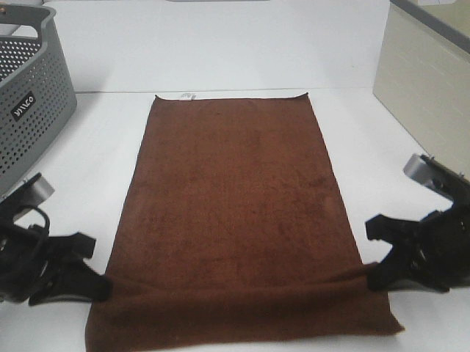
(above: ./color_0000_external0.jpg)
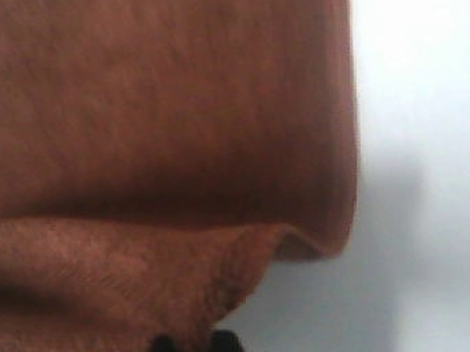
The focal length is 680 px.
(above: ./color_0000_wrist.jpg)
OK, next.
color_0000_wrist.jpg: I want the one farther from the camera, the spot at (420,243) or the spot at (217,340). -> the spot at (420,243)
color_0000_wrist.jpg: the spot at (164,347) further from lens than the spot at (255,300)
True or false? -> false
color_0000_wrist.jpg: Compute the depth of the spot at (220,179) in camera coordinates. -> 16.6 centimeters
